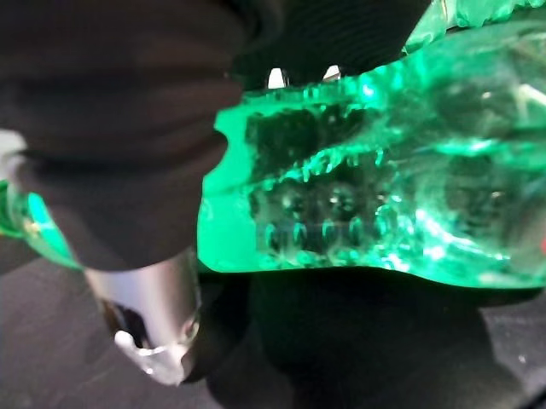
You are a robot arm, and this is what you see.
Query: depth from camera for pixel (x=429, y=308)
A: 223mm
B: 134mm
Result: B
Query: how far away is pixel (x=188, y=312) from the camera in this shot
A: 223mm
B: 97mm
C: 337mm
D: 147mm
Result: B
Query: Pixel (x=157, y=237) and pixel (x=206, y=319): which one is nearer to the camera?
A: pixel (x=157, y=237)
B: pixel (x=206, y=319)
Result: A
